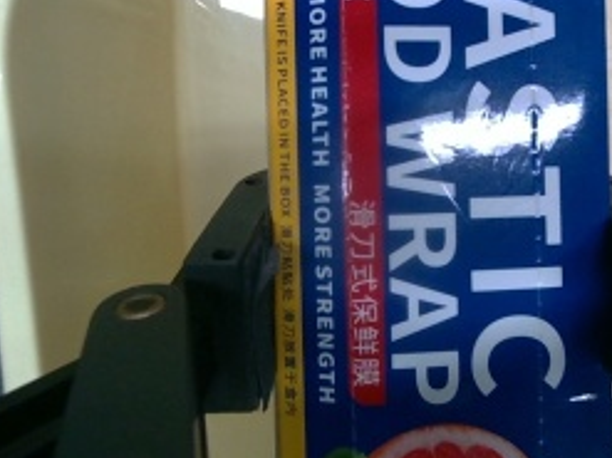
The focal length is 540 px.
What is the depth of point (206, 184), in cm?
29.3
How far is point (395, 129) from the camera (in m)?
0.082
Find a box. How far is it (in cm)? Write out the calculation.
Position in the image: (437, 60)
Opposite edges: (270, 173), (604, 170)
Apparent span = √((604 − 270)² + (173 − 170)²) = 334 px
True span ≈ 5.2 cm
Depth = focal length × true span / apparent span = 540 × 5.2 / 334 = 8.4 cm
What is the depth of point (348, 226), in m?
0.082
